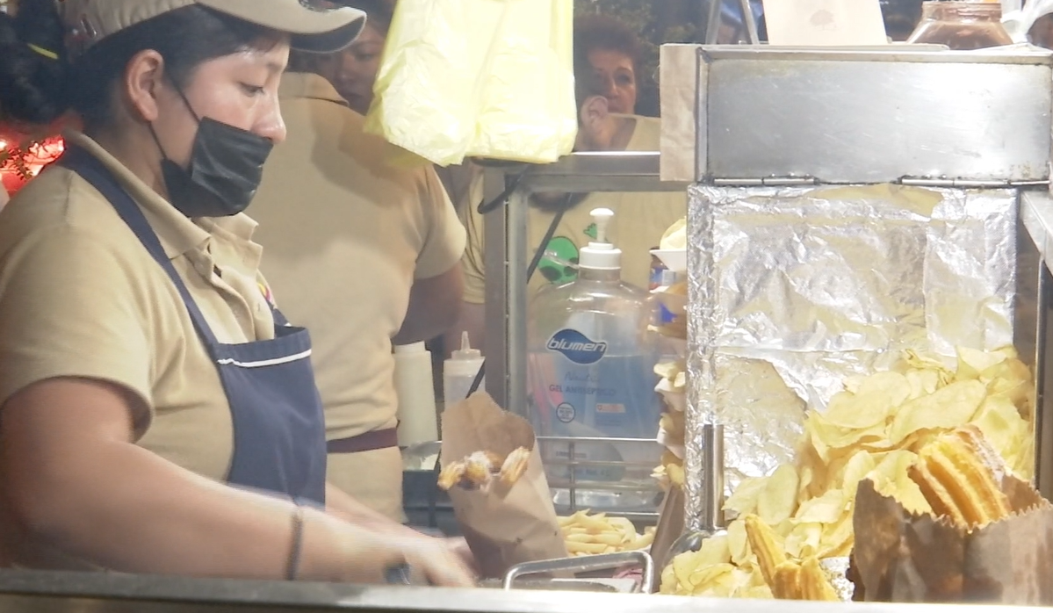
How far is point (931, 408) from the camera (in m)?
3.564
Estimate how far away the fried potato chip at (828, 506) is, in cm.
352.7
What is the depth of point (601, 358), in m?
3.739
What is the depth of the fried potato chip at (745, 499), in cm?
365.5
